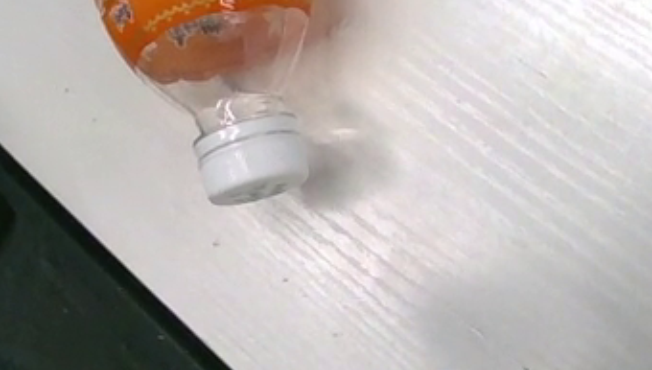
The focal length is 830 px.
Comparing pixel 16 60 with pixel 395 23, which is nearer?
pixel 395 23

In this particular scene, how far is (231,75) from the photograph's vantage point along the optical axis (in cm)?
24.8

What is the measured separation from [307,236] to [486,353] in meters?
0.065

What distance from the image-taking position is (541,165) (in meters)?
0.241

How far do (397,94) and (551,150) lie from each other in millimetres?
47

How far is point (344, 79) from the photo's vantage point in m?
0.266

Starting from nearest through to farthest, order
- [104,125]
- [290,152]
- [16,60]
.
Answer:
[290,152] → [104,125] → [16,60]

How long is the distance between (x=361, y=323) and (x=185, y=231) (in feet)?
0.235

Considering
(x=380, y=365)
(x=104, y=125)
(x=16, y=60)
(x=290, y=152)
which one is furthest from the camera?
(x=16, y=60)

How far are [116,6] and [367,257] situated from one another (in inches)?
4.12

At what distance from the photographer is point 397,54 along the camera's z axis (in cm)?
26.0

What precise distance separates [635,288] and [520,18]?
8.0cm

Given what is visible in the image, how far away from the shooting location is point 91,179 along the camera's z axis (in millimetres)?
305

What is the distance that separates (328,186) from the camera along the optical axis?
0.265m

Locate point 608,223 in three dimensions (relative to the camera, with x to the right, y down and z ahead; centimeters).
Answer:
(7.3, 1.1, 23.3)

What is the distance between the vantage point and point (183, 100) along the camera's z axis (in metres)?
0.253

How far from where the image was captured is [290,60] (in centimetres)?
25.7

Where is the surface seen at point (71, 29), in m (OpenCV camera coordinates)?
(-0.097, -0.059, 0.312)

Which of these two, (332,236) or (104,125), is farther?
(104,125)

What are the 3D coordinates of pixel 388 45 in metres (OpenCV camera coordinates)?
(0.017, -0.041, 0.261)

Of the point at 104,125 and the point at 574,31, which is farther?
the point at 104,125

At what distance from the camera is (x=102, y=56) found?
1.004ft

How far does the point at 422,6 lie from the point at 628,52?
0.189 ft
